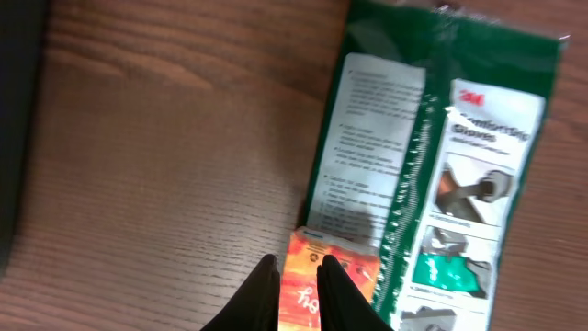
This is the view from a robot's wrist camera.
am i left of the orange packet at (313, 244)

Yep.

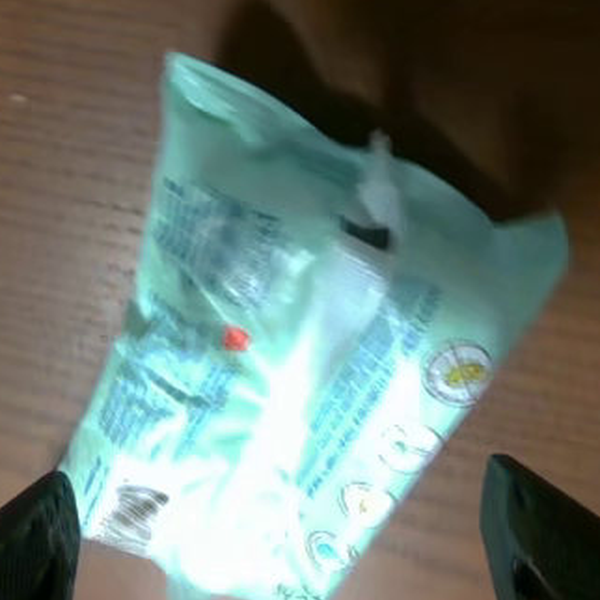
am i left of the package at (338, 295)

Yep.

